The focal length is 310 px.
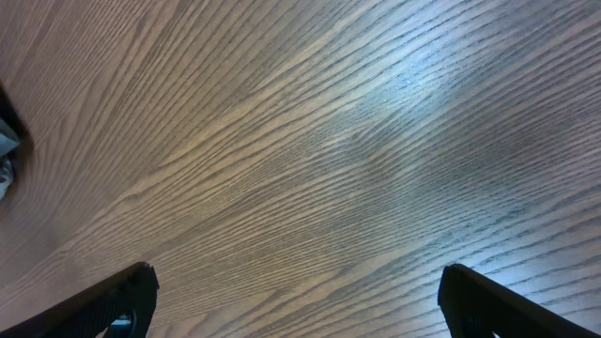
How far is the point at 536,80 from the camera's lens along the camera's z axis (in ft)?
0.57

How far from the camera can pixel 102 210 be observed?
1.232 feet

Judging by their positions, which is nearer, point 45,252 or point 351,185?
point 351,185

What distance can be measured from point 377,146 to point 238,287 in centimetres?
20.1

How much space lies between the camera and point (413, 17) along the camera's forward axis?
0.19 meters

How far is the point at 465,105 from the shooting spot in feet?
0.63

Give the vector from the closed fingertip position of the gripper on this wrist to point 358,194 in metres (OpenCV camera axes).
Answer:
(0.047, -0.014, 0.139)

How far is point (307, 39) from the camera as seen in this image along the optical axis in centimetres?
22.4

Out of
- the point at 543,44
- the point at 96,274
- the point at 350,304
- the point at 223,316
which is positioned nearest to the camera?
the point at 543,44

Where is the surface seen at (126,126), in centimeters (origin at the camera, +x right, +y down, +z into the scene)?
(-18.4, -4.5, 32.5)

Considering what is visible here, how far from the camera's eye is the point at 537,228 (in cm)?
19.0

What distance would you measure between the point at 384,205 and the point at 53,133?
41.4 centimetres

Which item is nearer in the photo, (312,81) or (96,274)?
(312,81)

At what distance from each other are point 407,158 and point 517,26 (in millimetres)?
98

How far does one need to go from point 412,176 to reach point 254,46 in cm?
15.7

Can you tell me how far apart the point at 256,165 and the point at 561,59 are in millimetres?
215

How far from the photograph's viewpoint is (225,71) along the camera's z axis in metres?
0.26

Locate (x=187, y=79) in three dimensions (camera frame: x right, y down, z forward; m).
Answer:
(-0.101, -0.081, 0.277)

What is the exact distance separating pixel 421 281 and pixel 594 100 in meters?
0.15

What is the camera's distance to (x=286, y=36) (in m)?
0.23

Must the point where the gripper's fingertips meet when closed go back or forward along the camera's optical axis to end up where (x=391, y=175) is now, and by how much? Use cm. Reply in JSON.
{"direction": "forward", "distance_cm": 12.6}

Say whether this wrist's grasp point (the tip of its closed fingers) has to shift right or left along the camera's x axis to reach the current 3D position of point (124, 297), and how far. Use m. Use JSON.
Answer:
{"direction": "left", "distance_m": 0.045}

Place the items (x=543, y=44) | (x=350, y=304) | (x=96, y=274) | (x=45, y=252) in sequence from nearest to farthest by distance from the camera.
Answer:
(x=543, y=44)
(x=350, y=304)
(x=96, y=274)
(x=45, y=252)

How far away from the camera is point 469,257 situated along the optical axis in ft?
0.69

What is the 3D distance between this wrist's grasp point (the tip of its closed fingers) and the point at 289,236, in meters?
0.18

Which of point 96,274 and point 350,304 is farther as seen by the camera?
point 96,274

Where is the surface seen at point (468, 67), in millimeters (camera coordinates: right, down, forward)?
(105, -62, 186)
